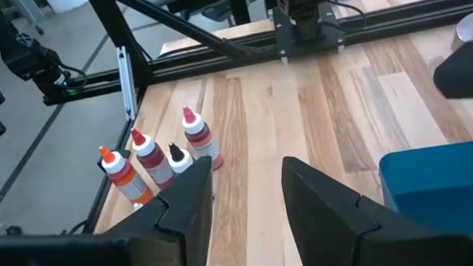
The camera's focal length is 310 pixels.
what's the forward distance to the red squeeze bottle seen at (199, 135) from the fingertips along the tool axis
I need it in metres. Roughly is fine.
0.29 metres.

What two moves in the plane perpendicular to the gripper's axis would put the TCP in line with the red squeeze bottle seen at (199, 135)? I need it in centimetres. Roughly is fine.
Left by 4 centimetres, down by 12 centimetres.

